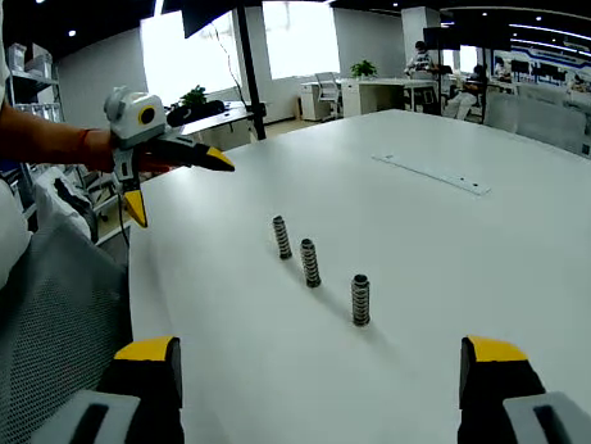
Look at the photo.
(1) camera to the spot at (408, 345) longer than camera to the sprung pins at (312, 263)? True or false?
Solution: false
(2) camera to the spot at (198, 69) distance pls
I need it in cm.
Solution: 382.3cm.
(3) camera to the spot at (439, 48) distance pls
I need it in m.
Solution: Its depth is about 2.606m.
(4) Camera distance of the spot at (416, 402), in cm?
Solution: Somewhere near 16.2cm.
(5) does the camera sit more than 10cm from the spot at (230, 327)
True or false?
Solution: true
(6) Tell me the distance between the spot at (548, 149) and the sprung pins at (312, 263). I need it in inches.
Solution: Just about 34.8in.
